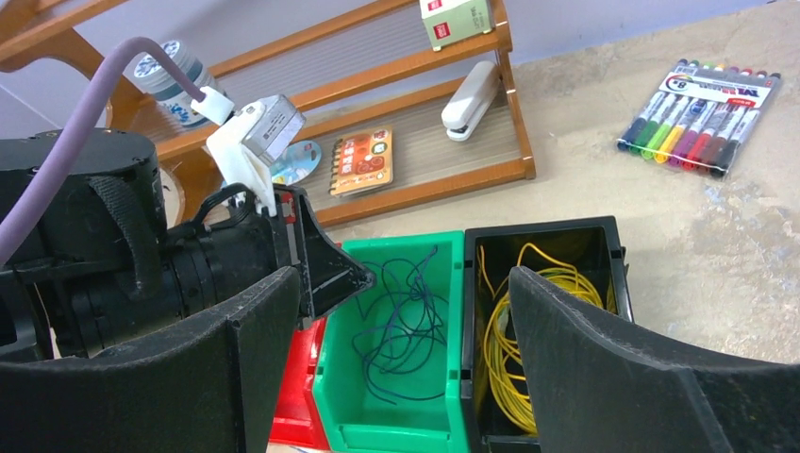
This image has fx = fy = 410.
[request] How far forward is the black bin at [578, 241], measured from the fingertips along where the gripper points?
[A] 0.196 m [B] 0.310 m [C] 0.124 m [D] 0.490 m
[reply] C
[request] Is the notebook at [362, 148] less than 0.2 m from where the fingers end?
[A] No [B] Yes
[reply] A
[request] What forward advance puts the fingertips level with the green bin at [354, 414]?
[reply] 0.021 m
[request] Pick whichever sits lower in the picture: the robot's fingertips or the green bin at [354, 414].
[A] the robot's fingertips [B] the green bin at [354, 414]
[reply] B
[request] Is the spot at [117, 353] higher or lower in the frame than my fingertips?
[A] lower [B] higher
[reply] A
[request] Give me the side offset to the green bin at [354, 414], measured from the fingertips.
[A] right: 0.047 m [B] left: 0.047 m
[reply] B
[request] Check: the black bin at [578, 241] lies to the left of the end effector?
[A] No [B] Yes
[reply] A
